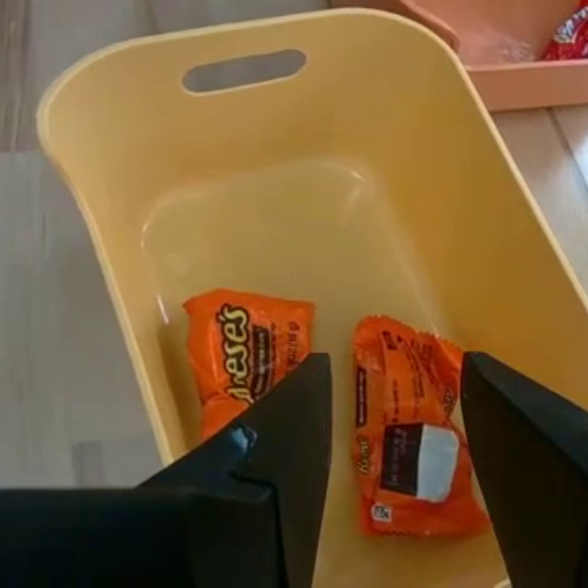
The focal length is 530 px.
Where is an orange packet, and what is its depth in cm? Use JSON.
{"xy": [412, 459], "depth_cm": 20.6}
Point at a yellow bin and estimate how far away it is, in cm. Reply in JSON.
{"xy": [320, 187], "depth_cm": 25.2}
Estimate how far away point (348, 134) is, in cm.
24.3
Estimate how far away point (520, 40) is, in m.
0.317
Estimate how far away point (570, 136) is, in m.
0.307
